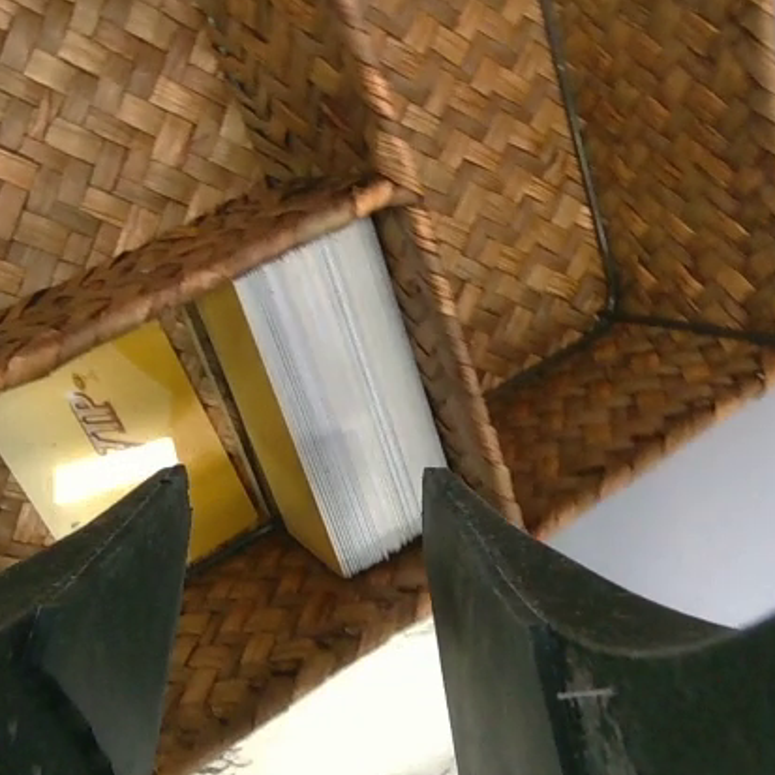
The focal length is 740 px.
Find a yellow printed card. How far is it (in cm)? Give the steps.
Location: (87, 430)
Edge pixels: (37, 509), (209, 420)
Size in pixels = √((209 - 37)² + (509 - 420)²) = 194 px
True size ≈ 5.4 cm
Distance = focal length × true size / size in pixels = 740 × 5.4 / 194 = 20.6 cm
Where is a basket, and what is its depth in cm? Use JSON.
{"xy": [12, 143], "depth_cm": 18.4}
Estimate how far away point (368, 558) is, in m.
0.190
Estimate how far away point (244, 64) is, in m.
0.187
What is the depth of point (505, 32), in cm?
23.3
